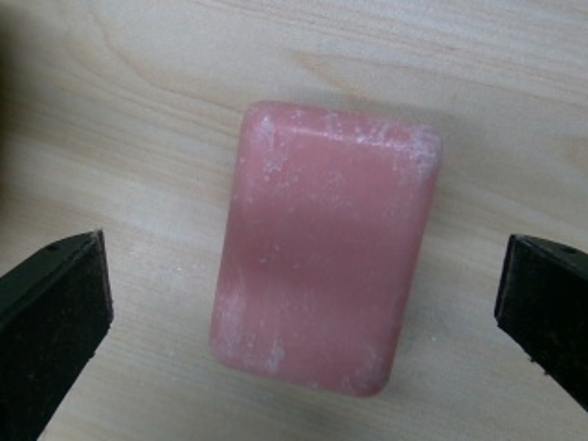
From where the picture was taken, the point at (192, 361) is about 147 mm away.
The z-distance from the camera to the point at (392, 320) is 108 mm.
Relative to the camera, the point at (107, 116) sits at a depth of 136 mm.
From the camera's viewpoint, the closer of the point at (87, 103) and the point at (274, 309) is the point at (274, 309).
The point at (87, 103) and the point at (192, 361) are 101 mm apart.
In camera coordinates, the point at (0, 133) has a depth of 140 mm.
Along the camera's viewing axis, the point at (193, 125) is 133 mm out.
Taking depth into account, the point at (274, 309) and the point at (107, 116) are 89 mm apart.
